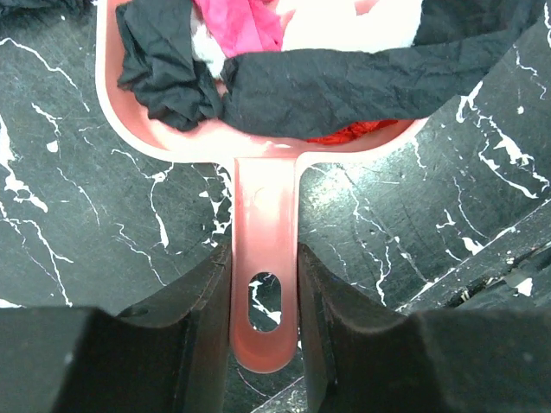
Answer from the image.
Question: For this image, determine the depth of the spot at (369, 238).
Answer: I'd estimate 7.6 in.

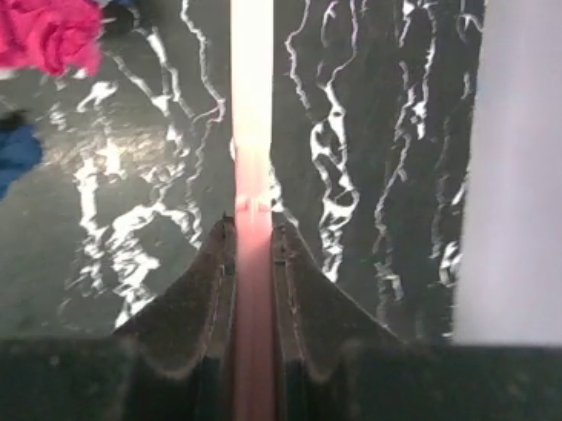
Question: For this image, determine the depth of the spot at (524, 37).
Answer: I'd estimate 16.3 in.

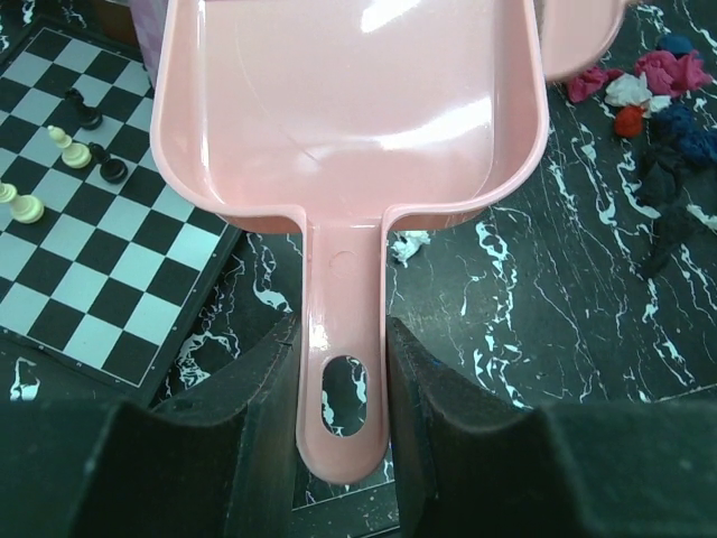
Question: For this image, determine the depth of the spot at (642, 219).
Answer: I'd estimate 17.4 in.

